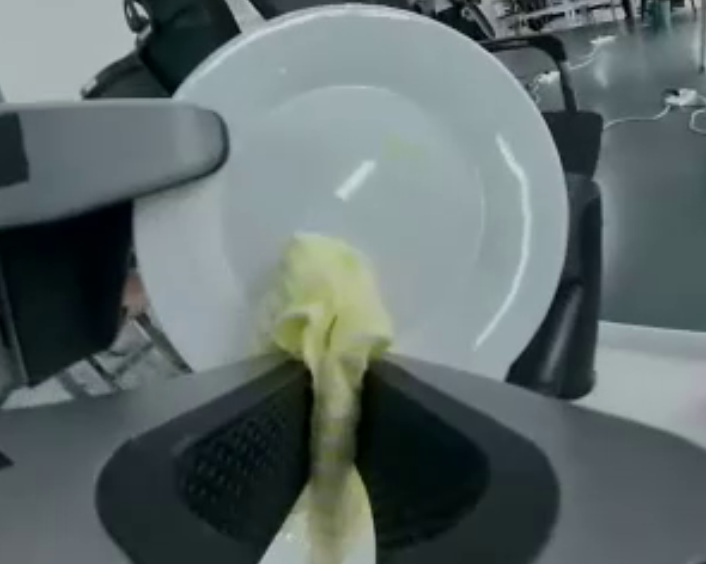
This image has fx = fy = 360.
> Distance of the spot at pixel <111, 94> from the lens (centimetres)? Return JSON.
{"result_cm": 108.4}
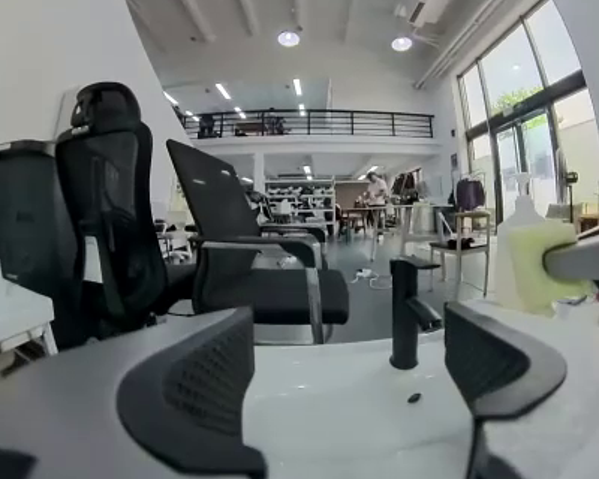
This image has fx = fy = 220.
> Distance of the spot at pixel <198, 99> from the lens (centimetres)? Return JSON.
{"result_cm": 559.1}
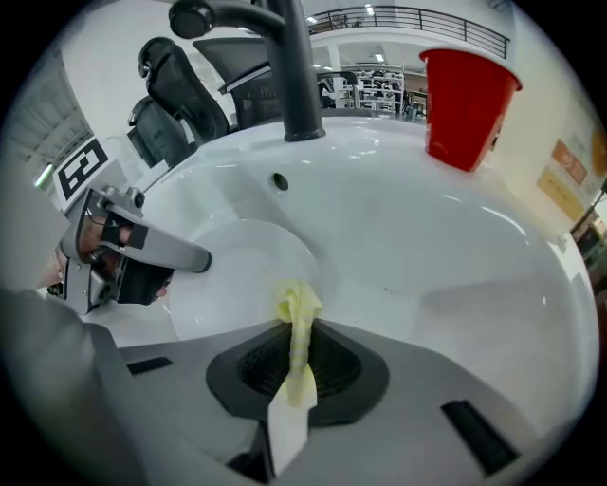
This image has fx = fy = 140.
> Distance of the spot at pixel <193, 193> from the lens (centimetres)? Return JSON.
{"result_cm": 22.0}
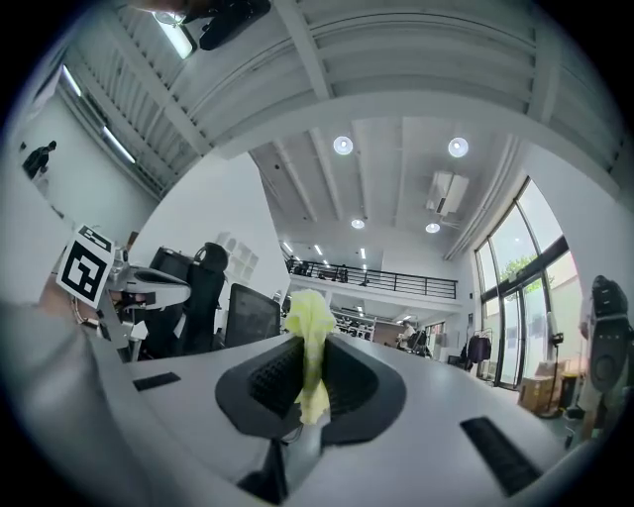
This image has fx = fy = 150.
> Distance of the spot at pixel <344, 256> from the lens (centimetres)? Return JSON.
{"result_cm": 665.2}
